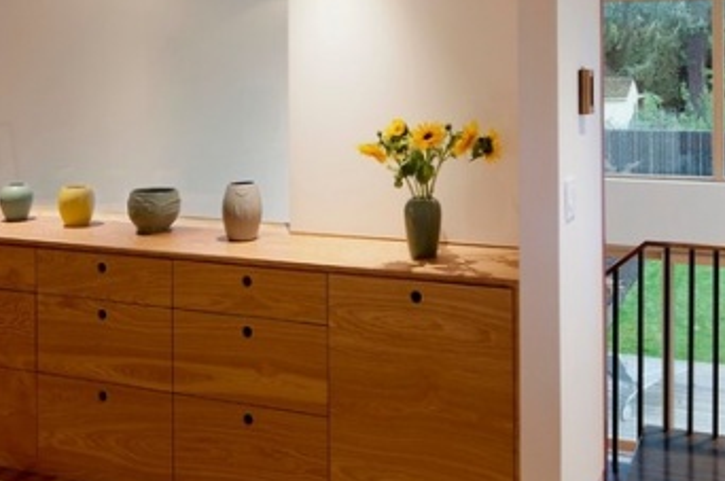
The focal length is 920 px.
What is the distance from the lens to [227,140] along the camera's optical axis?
3.73 meters

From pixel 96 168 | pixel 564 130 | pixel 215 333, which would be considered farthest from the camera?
pixel 96 168

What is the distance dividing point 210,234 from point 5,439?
1092 mm

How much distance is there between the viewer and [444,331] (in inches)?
109

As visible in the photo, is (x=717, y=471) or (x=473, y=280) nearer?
(x=473, y=280)

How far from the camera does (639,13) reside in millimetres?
8373

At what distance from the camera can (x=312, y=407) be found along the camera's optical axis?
3.01m

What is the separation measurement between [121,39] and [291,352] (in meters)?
1.72

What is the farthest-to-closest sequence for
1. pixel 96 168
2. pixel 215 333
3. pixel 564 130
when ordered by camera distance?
1. pixel 96 168
2. pixel 215 333
3. pixel 564 130

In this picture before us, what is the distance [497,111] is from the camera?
120 inches

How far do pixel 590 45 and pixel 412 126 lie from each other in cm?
68

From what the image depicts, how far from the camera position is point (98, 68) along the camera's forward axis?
13.3ft

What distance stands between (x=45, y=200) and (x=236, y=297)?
4.98 ft

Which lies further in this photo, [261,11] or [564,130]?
[261,11]

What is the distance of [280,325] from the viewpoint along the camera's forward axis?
9.95 ft

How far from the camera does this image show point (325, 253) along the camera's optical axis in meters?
3.11

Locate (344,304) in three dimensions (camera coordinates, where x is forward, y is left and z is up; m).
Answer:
(2.91, 0.05, -0.20)

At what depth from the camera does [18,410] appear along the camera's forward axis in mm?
3644

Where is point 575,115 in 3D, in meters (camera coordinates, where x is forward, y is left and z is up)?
(2.74, -0.65, 0.38)

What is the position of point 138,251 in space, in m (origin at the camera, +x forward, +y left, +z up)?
(3.27, 0.76, -0.03)

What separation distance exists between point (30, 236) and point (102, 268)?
41 cm

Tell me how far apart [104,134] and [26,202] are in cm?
41
